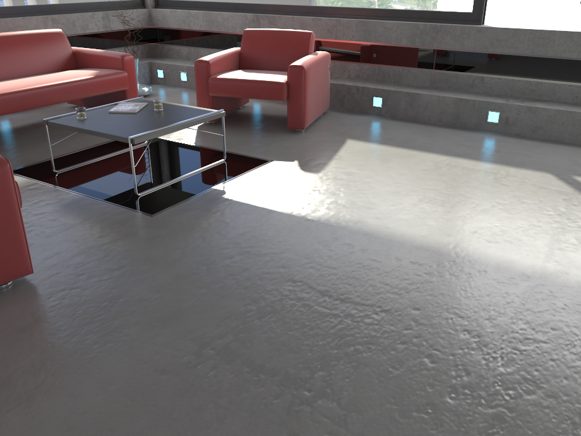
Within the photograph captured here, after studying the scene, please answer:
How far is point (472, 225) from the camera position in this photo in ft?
11.7

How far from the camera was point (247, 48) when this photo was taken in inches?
244

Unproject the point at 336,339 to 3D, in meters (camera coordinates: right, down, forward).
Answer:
(0.20, 0.53, 2.46)

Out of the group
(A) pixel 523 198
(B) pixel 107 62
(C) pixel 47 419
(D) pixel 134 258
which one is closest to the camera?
(C) pixel 47 419

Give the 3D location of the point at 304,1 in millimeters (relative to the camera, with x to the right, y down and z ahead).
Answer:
(168, -2667, 6928)

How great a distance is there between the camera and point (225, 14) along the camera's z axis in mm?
7394

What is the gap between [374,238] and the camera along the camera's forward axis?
134 inches

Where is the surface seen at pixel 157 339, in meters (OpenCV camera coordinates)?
(-0.58, 0.53, 2.46)

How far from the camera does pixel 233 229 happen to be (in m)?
3.50

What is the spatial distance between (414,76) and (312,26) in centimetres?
142

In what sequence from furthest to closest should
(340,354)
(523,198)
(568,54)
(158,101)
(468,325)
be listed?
(568,54)
(158,101)
(523,198)
(468,325)
(340,354)

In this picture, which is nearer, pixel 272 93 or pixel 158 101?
pixel 158 101

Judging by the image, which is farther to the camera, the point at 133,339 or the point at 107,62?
the point at 107,62

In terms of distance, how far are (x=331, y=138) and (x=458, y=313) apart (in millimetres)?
3039

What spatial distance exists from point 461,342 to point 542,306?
0.55 metres

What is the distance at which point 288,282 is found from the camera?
2.91m

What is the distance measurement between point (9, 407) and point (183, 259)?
125 centimetres

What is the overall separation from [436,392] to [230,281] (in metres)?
1.21

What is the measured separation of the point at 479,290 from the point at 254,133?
328cm

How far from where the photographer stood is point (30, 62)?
19.0 feet

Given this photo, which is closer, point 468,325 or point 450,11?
point 468,325

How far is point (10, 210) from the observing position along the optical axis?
107 inches

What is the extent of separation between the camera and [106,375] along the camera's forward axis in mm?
2241
